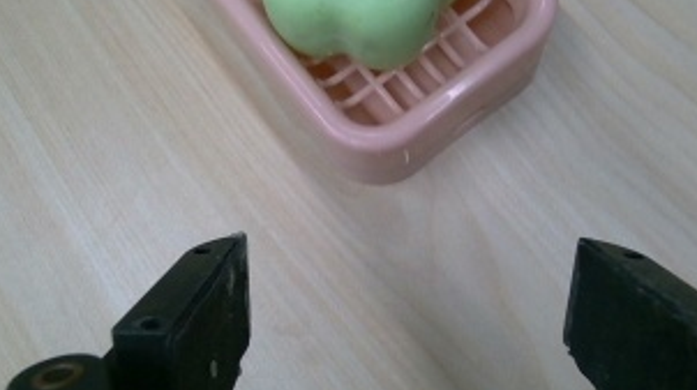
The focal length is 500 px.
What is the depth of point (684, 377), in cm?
6.8
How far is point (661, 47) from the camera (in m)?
0.176
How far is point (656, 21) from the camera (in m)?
0.177
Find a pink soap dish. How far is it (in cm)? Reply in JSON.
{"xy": [504, 3], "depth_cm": 16.3}
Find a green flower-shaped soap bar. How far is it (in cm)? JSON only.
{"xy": [354, 5], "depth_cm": 13.6}
